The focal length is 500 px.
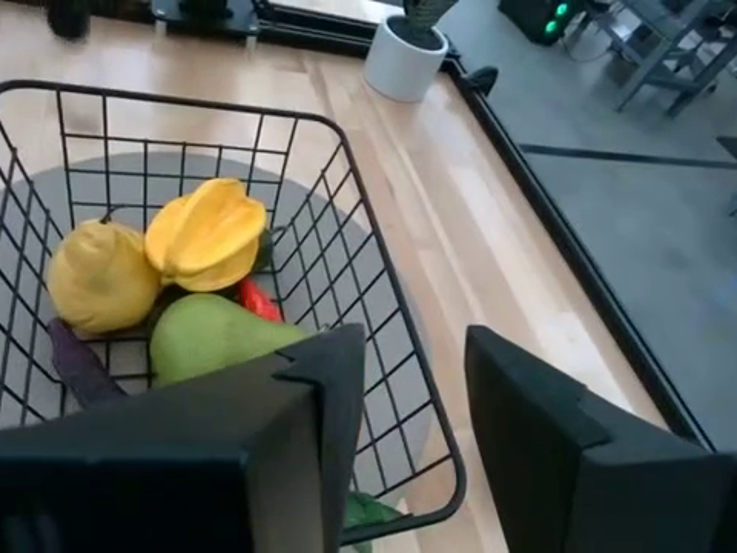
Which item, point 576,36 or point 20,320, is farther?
point 576,36

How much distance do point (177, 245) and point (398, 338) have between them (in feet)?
0.65

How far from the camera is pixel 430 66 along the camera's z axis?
2.100 ft

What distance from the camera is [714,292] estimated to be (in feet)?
7.86

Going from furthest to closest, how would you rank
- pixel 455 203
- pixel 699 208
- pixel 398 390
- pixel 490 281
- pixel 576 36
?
pixel 576 36 > pixel 699 208 > pixel 455 203 > pixel 490 281 > pixel 398 390

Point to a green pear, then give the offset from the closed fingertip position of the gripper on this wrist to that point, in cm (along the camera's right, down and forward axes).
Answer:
(215, 338), offset (-9.6, 1.8, 16.9)

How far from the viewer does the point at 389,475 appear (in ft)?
1.12

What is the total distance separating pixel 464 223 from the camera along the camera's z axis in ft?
1.80

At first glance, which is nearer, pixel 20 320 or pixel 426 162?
pixel 20 320

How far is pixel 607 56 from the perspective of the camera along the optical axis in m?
3.97

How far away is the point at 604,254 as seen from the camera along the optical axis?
225.6 centimetres

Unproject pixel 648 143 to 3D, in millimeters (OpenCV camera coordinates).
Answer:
(1852, -879, 3240)

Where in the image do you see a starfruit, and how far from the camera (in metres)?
(203, 231), 0.327 metres

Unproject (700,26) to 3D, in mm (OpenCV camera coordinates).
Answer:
(2319, -1741, 3403)

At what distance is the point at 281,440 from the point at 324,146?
0.53 m

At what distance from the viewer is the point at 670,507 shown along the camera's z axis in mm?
45

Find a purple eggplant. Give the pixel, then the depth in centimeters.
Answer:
[77, 369], 29.1 centimeters

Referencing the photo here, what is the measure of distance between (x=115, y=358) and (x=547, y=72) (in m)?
3.65

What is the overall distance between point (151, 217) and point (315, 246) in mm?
142

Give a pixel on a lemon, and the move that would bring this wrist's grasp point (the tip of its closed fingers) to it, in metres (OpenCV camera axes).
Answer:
[100, 277], offset (-0.171, -0.017, 0.184)

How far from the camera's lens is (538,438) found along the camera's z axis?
0.227 feet
